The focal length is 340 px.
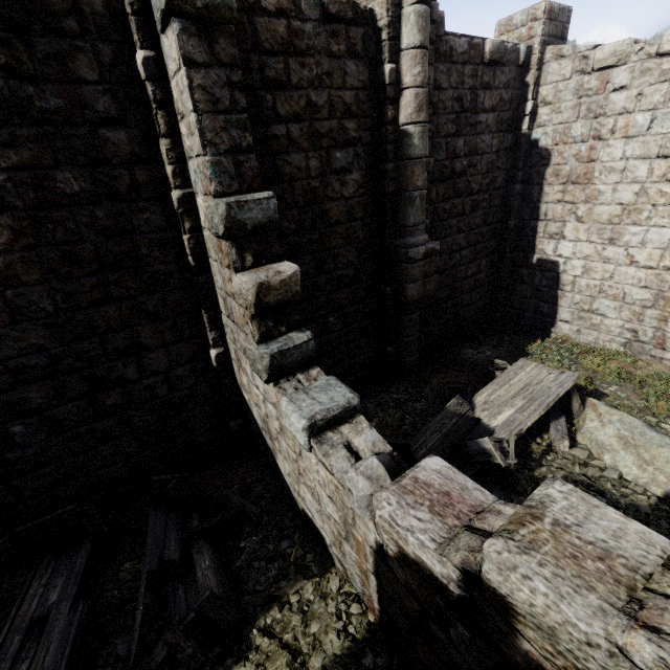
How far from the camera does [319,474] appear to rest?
4.02m

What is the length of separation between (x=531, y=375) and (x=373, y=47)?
717cm

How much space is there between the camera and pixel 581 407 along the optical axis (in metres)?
6.62

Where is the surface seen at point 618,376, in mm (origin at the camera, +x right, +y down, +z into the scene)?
(6753, 986, 7988)

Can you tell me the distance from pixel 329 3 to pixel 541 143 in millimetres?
6727

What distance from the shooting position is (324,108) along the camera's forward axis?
6176 mm

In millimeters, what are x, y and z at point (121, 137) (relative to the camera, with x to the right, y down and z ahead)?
(-2986, -2766, 4695)

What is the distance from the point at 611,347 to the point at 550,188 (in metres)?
4.67

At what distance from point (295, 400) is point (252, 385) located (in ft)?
5.21

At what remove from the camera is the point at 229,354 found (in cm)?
631

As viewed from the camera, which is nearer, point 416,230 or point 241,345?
point 241,345

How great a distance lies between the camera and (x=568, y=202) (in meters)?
8.98

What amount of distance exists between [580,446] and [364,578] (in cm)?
483

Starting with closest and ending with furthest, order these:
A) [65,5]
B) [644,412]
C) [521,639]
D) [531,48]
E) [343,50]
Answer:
1. [521,639]
2. [65,5]
3. [343,50]
4. [644,412]
5. [531,48]

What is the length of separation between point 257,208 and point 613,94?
8931 millimetres

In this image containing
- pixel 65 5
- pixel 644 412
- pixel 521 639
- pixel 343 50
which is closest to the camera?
pixel 521 639

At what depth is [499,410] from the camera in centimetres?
665

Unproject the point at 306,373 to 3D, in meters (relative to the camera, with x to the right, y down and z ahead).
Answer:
(-0.41, 0.55, 4.79)

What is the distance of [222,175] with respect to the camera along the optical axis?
4441 millimetres

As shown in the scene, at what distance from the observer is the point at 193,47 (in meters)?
3.95

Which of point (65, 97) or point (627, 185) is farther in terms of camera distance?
point (627, 185)

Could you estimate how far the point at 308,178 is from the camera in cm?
642

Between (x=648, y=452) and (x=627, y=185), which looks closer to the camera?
(x=648, y=452)
